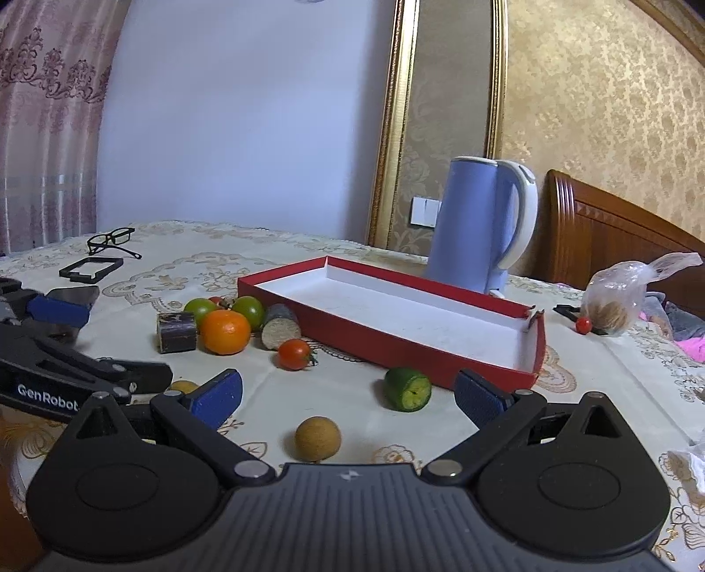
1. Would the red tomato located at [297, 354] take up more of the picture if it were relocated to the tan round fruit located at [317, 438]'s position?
yes
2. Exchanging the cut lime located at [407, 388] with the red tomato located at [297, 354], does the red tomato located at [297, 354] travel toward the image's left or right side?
right
